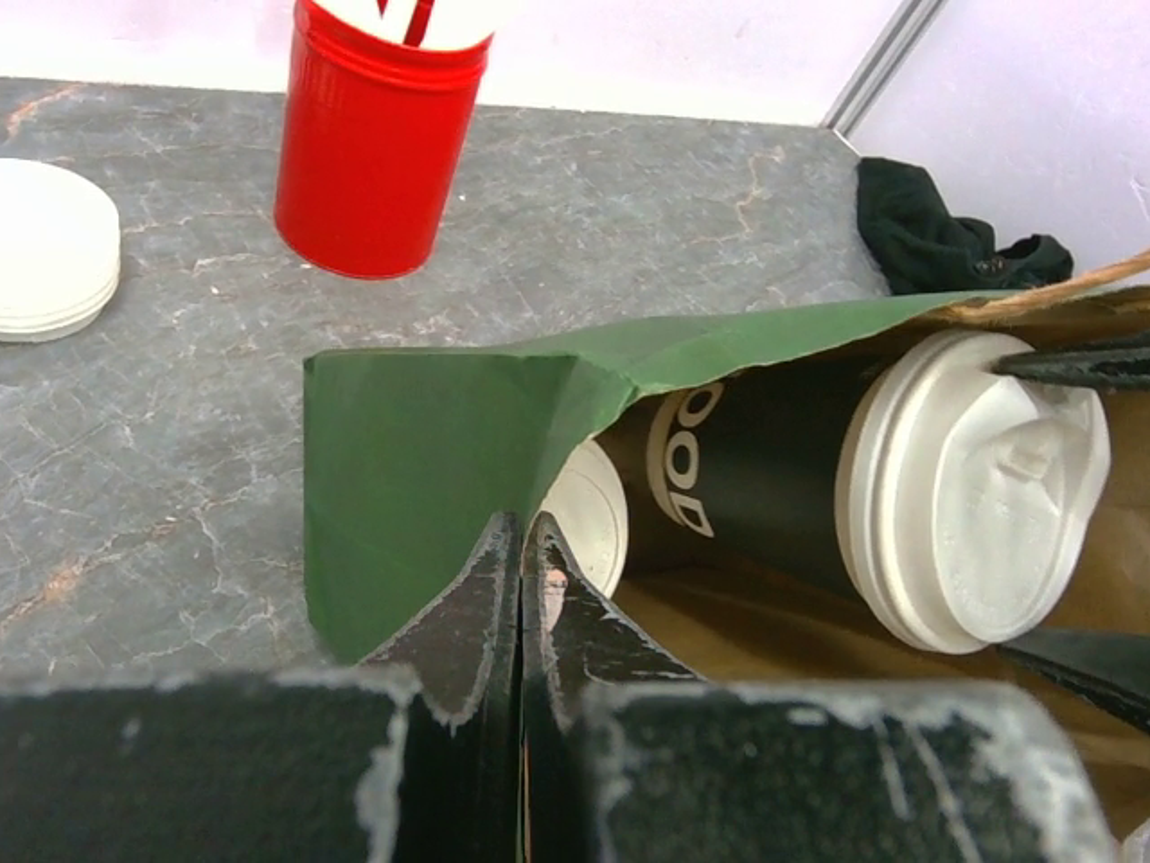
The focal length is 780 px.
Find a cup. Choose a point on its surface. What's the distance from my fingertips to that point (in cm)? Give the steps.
Where the fingertips would meet: pixel (523, 531), depth ≈ 14.9 cm
Cup: pixel (380, 94), depth ≈ 39.8 cm
Ahead = object depth - fingertip depth = 39.8 - 14.9 = 24.9 cm
Right of the fingertips ≈ -7.7 cm
Down from the fingertips ≈ -19.3 cm
Distance = sqrt(ahead^2 + right^2 + down^2) = sqrt(24.9^2 + (-7.7)^2 + (-19.3)^2) = 32.4 cm
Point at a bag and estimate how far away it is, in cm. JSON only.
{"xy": [444, 430], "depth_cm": 18.0}
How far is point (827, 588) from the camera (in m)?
0.232
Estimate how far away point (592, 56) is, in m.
0.712
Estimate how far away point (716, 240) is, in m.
0.663
